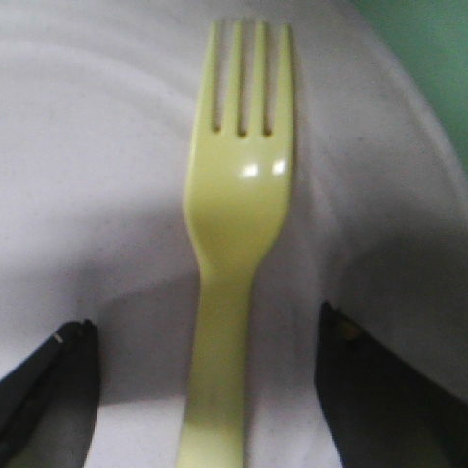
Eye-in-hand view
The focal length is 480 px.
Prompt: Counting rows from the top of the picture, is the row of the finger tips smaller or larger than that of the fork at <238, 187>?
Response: larger

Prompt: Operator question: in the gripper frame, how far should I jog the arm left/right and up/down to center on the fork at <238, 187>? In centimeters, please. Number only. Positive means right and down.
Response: 0.7, -3.8

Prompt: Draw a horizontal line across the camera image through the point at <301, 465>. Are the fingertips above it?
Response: yes

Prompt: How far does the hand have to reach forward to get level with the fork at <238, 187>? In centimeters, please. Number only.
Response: 1.2

